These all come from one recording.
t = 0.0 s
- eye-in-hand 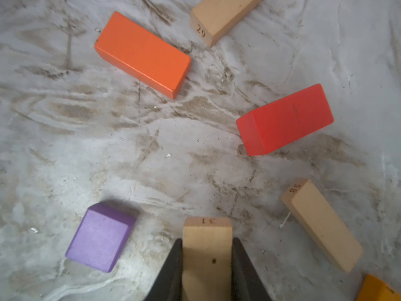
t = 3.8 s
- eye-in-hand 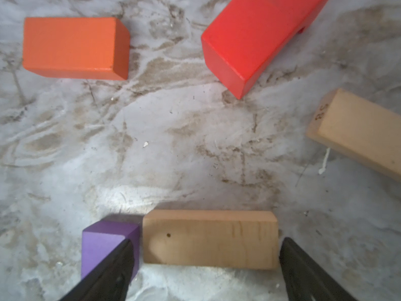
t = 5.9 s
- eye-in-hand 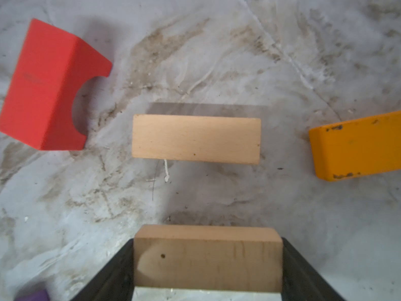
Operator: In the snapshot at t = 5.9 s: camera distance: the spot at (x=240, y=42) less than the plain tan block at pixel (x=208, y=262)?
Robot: no
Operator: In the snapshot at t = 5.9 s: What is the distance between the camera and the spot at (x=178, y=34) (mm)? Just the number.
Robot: 114
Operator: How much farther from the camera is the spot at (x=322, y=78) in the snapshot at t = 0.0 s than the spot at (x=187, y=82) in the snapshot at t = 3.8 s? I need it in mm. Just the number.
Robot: 47
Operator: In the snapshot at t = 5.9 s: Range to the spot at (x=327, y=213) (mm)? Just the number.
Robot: 103
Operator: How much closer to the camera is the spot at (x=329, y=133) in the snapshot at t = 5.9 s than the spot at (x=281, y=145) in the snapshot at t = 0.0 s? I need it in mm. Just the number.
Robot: 26
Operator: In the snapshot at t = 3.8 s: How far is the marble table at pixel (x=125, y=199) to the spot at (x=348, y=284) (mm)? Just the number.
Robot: 144
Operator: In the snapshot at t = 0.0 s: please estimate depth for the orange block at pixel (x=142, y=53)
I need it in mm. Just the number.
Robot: 121
